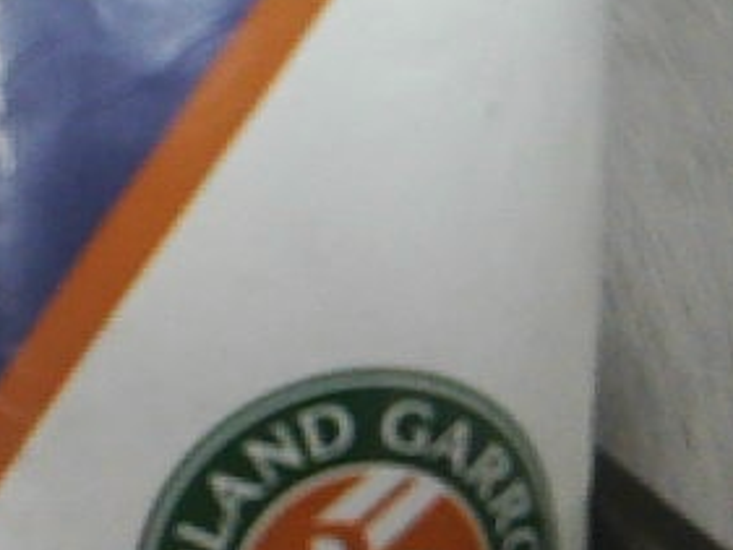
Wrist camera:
Q1. Depth of point (24, 264) from the viewer?
A1. 7.5 centimetres.

Q2. Calculate the distance from point (512, 1) to point (465, 460).
A2. 2.9 centimetres.

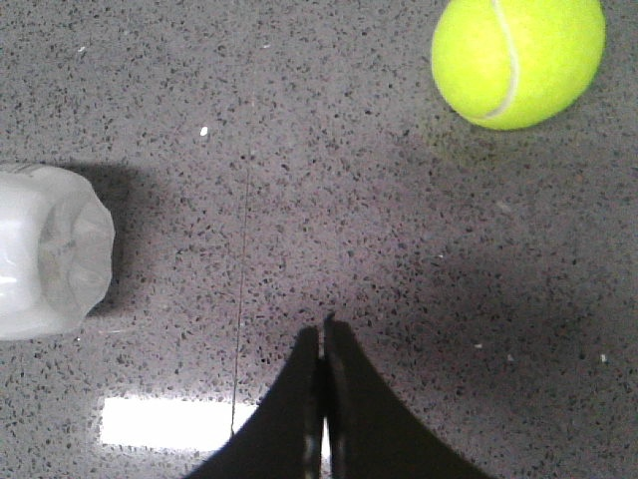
Q3. Depth of point (209, 265) from the viewer?
A3. 23.9 centimetres.

Q4. Calculate the distance from point (239, 351) to point (209, 265).
A4. 4.3 centimetres.

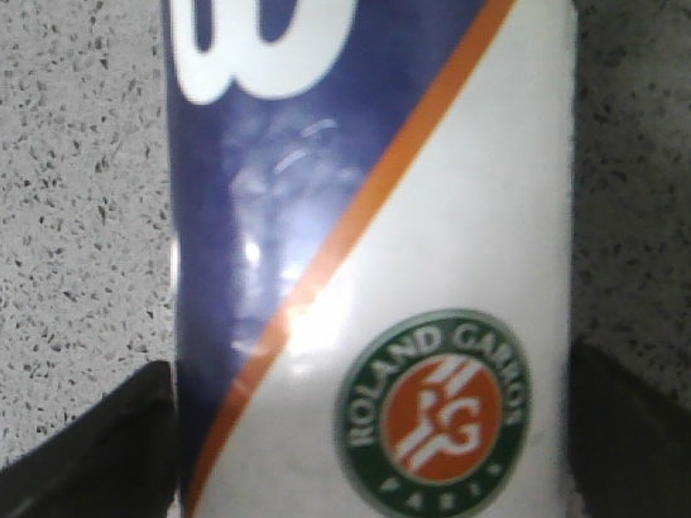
Q5. Depth of point (521, 359) from the viewer?
A5. 7.9 centimetres.

Q6. Calculate the distance from point (642, 216) to point (164, 29).
A6. 11.0 centimetres.

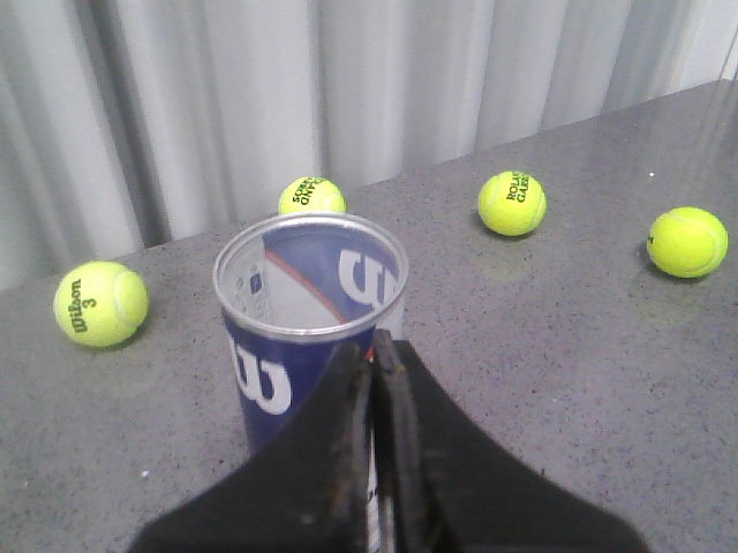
Q7. Depth of point (529, 235) from the viewer?
A7. 59.5 centimetres.

Q8. Calculate the distance from point (529, 235) to point (85, 54).
A8. 44.7 centimetres.

